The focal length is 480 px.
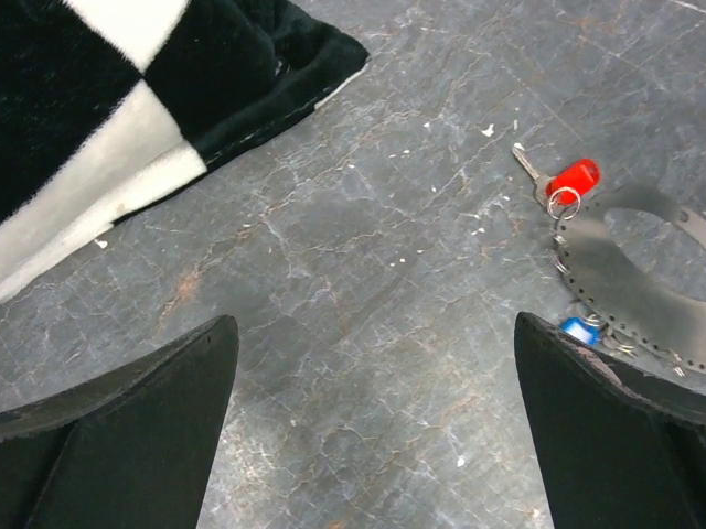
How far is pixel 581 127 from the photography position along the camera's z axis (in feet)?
1.150

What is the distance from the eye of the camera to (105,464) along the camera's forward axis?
8.0cm

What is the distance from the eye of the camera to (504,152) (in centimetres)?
33.8

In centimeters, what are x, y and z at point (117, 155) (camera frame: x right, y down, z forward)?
(-11.4, -5.3, 23.7)

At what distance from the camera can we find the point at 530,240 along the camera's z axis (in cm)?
32.6

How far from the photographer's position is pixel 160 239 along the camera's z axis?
29.6 cm

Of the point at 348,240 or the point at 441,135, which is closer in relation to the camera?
the point at 348,240

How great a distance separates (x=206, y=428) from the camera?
12.4 centimetres

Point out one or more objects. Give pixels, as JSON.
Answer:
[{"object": "keyring", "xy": [573, 181]}]

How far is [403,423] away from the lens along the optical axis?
0.291 m

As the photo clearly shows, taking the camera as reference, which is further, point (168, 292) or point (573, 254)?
point (573, 254)

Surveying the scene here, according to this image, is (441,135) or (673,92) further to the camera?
(673,92)

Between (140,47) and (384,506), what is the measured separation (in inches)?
10.71

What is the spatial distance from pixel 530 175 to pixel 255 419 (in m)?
0.247

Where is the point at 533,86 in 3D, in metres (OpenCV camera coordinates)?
(0.137, -0.135, 0.352)

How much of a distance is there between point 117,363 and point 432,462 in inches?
7.67

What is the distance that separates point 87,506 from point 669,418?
91 millimetres

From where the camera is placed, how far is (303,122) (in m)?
0.323
